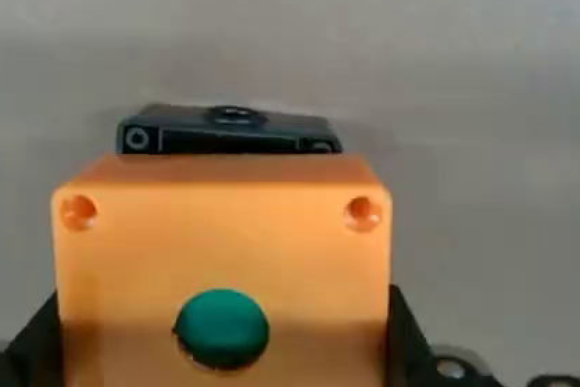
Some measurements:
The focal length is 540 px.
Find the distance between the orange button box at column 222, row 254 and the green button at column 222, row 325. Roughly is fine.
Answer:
18 mm.
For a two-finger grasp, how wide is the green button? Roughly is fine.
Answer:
22 mm.
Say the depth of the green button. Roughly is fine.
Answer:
125 mm.
